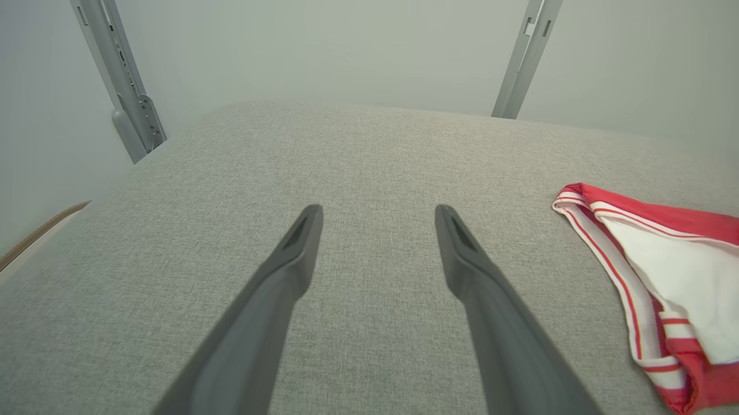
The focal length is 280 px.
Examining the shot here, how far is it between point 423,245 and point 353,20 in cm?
62.9

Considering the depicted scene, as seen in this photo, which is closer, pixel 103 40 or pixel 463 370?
pixel 463 370

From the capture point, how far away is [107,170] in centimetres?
64.1

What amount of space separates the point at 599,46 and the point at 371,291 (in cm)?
84.5

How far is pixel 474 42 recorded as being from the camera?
66.9cm

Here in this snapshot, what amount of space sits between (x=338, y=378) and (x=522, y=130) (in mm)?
418

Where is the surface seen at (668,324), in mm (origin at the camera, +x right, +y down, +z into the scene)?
(193, 83, 170)

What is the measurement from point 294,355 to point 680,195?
440 millimetres

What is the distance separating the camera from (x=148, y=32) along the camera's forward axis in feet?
2.208

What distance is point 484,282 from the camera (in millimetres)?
72

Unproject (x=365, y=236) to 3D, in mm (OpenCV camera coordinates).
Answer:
(-4, 32, 230)

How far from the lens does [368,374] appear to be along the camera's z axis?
6.33 inches

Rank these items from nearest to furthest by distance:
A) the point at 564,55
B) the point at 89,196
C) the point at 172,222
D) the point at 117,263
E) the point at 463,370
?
the point at 463,370 < the point at 117,263 < the point at 172,222 < the point at 89,196 < the point at 564,55

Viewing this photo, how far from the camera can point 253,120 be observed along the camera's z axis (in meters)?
0.397

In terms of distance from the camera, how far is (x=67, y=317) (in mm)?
166

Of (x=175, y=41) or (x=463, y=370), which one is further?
(x=175, y=41)

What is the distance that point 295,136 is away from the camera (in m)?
0.354

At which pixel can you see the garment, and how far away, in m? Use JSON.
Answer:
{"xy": [664, 271], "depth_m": 0.202}
